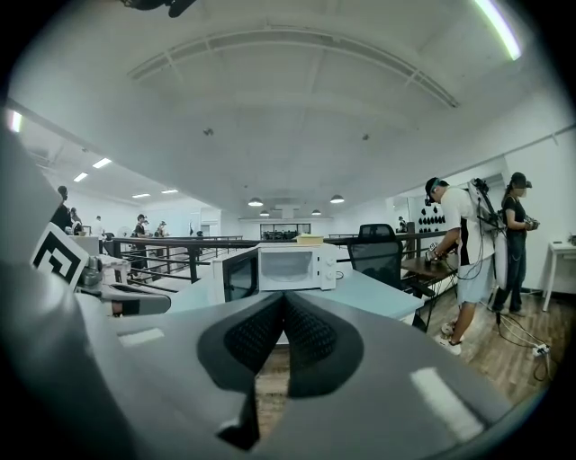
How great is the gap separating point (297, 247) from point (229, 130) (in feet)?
11.12

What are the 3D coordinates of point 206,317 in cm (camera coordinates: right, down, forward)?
(-4.4, 5.1, 6.1)

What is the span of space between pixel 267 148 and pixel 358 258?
356.8 centimetres

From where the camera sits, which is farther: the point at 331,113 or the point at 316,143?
the point at 316,143

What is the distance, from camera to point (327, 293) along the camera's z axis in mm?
753

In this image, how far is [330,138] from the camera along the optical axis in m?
3.18

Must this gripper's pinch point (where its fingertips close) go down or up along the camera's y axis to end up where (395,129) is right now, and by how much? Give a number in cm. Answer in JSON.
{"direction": "up", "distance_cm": 261.5}

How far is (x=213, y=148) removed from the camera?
311.6 cm

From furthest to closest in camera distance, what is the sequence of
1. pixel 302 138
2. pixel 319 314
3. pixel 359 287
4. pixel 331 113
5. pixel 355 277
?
pixel 302 138 → pixel 331 113 → pixel 355 277 → pixel 359 287 → pixel 319 314

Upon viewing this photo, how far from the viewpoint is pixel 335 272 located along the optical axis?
78.3 centimetres

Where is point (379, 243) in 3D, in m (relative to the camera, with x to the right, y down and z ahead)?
(0.972, 0.187, 1.257)

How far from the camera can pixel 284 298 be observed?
9.7cm

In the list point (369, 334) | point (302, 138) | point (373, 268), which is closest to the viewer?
point (369, 334)

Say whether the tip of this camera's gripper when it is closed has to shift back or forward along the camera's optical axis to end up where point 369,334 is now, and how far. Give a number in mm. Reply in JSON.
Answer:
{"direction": "back", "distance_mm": 58}

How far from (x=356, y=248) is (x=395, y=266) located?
0.46m

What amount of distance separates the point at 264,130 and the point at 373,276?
358.3 centimetres

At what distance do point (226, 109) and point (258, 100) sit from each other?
2.291ft

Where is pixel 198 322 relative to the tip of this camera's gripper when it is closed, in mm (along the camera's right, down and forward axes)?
(-39, -3, -52)

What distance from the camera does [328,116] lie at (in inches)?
98.98

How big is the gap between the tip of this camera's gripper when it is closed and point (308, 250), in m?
0.73

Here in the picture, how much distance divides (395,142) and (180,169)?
615.2 cm

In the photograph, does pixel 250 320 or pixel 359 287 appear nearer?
pixel 250 320

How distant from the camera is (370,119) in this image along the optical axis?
242.6cm

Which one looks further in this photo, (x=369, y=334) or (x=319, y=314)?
(x=319, y=314)

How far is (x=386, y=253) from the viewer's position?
1.21 m

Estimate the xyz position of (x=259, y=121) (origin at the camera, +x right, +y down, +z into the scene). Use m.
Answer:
(-0.603, -2.375, 2.624)

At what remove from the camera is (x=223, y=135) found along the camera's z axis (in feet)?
9.21
